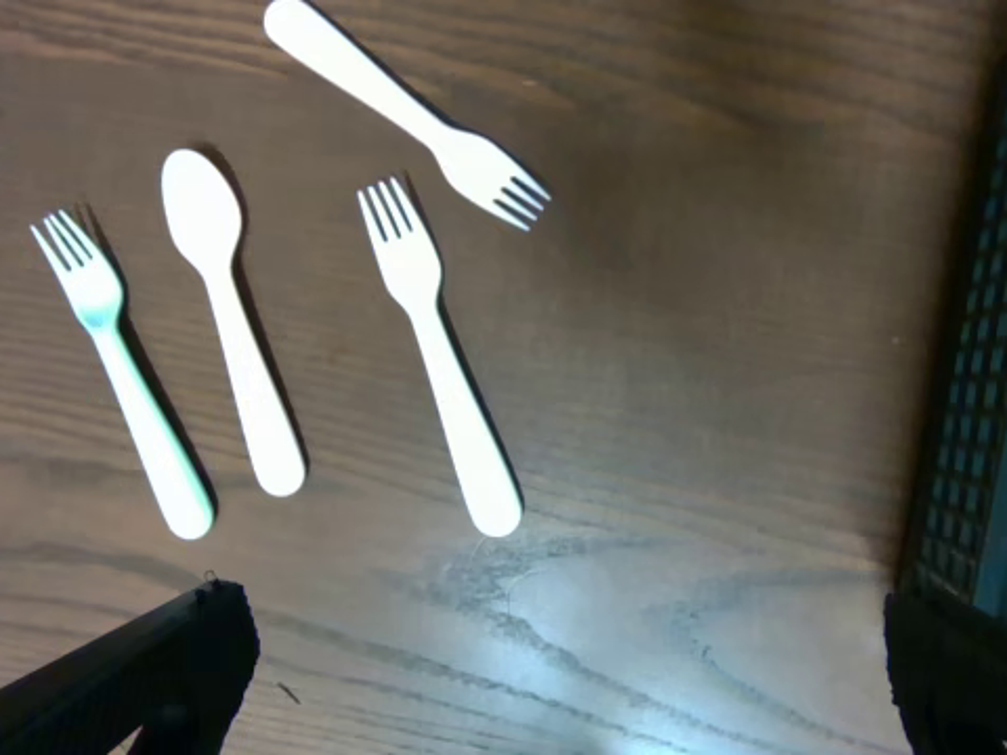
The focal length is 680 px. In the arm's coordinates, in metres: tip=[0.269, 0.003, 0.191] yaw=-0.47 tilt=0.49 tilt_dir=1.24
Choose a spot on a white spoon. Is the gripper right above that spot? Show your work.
White spoon: pixel (204, 212)
Where the gripper would land: (591, 470)
Offset right in the picture ≈ -0.178 m
Offset up in the picture ≈ 0.114 m
Picture right, in the arm's axes = (cos(yaw), sin(yaw)) = (cos(-0.47), sin(-0.47)) = (0.892, -0.453)
Picture up, in the arm's axes = (-sin(yaw), cos(yaw)) = (0.453, 0.892)
Move = offset right · picture right + offset up · picture up = -0.178 · (0.892, -0.453) + 0.114 · (0.453, 0.892) = (-0.107, 0.182) m
New position = tip + move = (0.269, 0.003) + (-0.107, 0.182) = (0.162, 0.185) m
Length of the move = √((-0.107)² + 0.182²) = 0.211 m
Lined up (within 0.02 m)? 0.211 ≥ 0.02, so no
